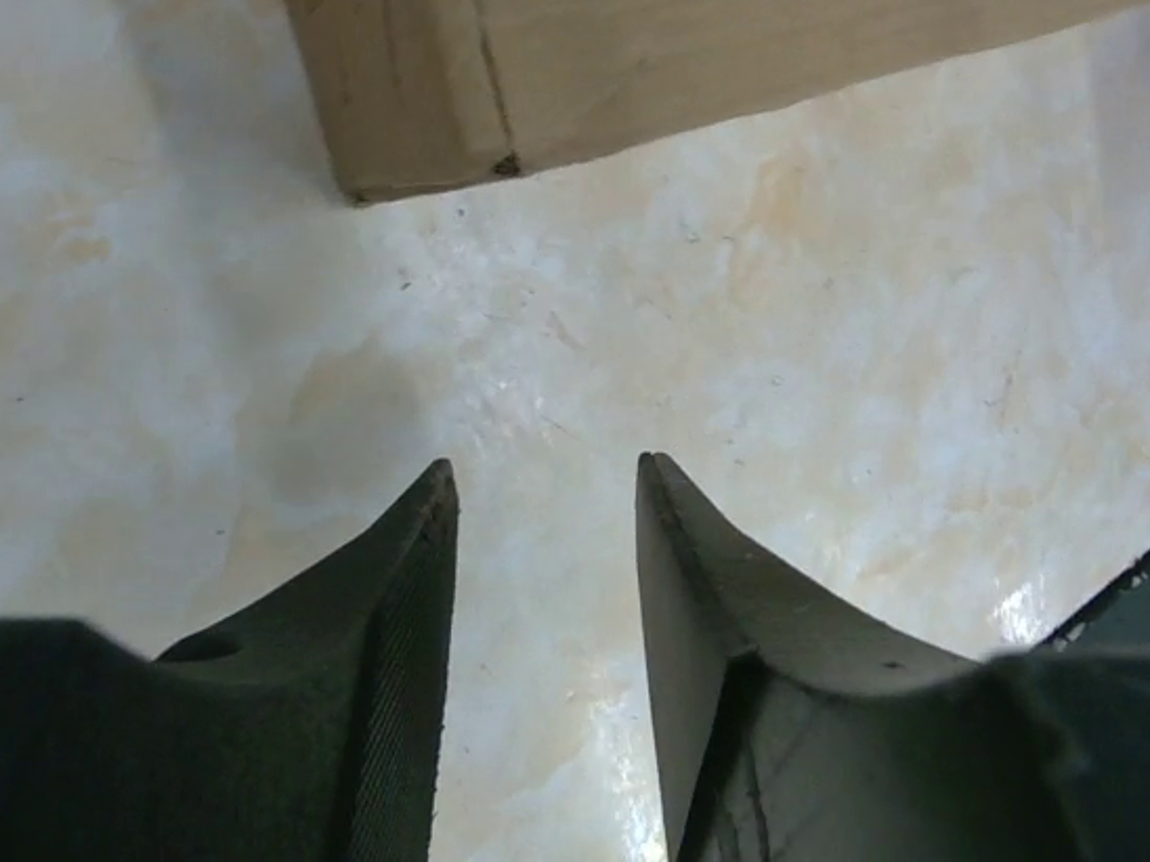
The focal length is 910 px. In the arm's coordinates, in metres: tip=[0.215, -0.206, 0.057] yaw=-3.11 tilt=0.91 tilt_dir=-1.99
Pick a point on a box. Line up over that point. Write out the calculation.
Box: pixel (559, 7)
Where the gripper would land: (453, 440)
Gap right in the image ≈ -0.013 m (measured parallel to the ground, though from here the point appears right of the landing spot)
Gap up in the image ≈ 0.066 m
Image right, in the arm's axes = (cos(yaw), sin(yaw)) = (cos(-3.11), sin(-3.11)) = (-1.000, -0.032)
Image up, in the arm's axes = (-sin(yaw), cos(yaw)) = (0.032, -1.000)
Move = gap right × image right + gap up × image up = -0.013 × (-1.000, -0.032) + 0.066 × (0.032, -1.000) = (0.015, -0.066) m
New position = tip + move = (0.215, -0.206) + (0.015, -0.066) = (0.230, -0.272) m
Length of the move = √(0.015² + (-0.066)²) = 0.068 m
Lined up already (within 0.02 m)? 0.068 ≥ 0.02, so no
